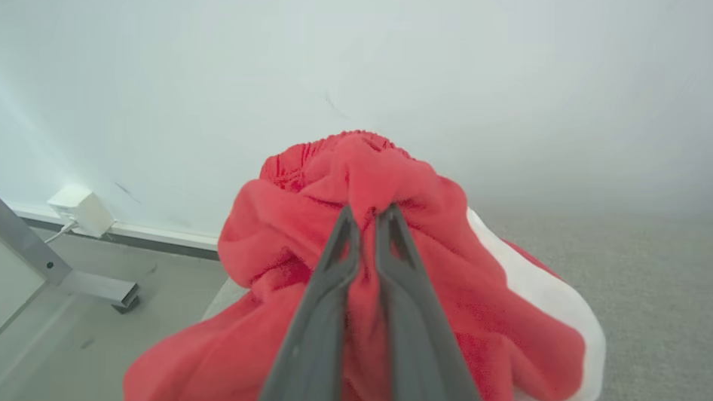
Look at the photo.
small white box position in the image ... (81, 209)
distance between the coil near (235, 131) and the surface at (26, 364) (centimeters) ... Not found.
